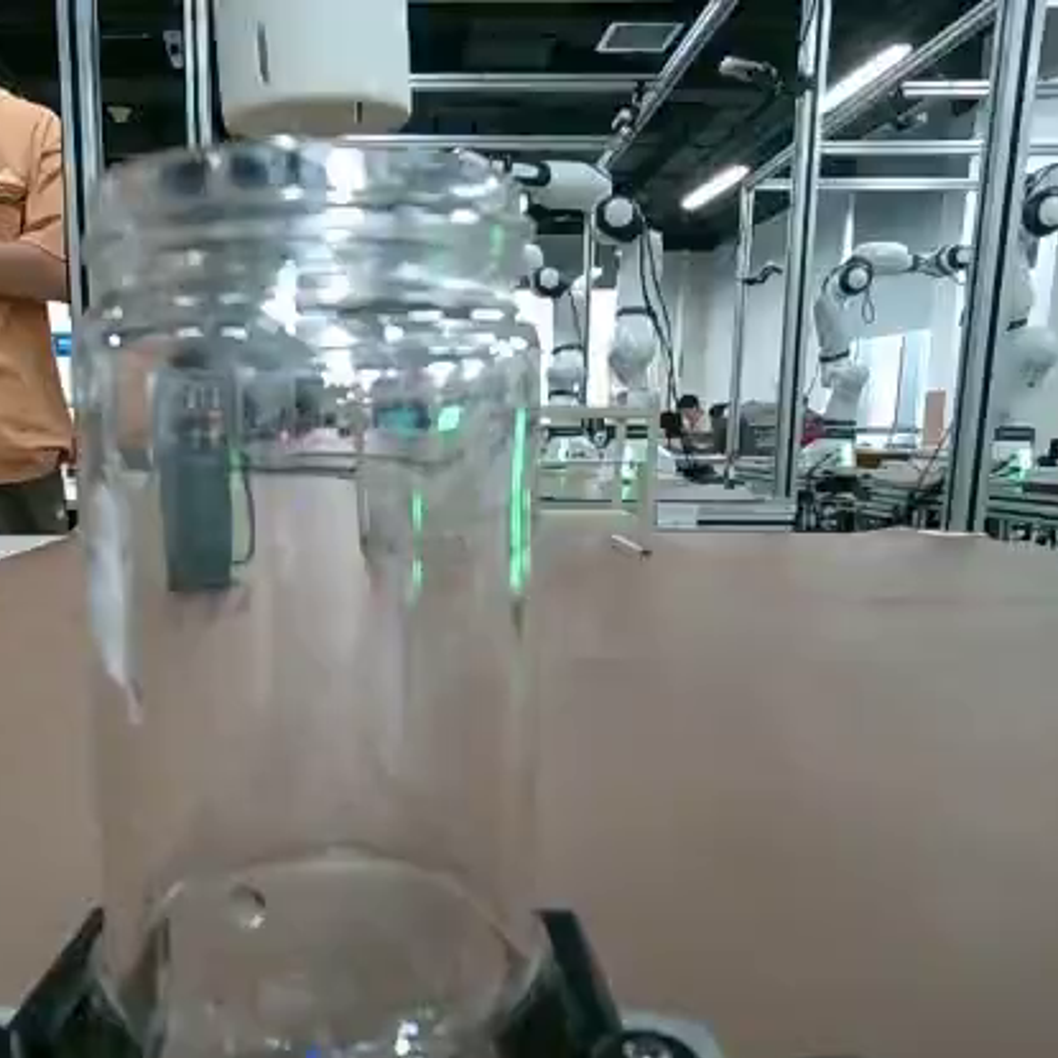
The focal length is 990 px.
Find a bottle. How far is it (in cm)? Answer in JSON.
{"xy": [322, 954], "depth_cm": 11.5}
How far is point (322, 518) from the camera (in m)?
0.104
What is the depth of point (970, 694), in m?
0.519
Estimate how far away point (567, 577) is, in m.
0.934
